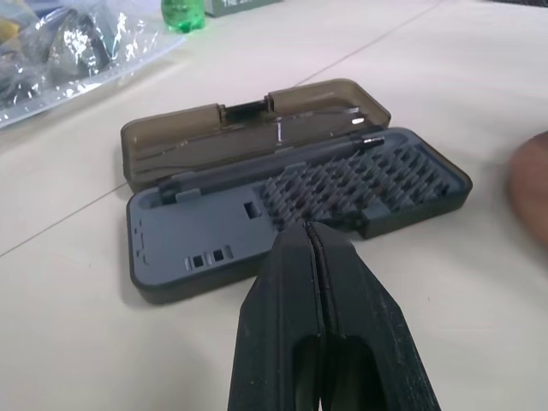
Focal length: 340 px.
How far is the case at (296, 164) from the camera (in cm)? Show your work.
Real size: about 20.4 cm
Endpoints: (128, 219), (406, 129)
Size in the image = sqrt((406 - 128)^2 + (219 - 129)^2) = 292 px
Depth = focal length * real size / size in the image = 340 * 20.4 / 292 = 23.8 cm
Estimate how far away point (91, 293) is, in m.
0.181
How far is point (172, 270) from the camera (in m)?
0.173
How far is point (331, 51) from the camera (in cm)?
42.1
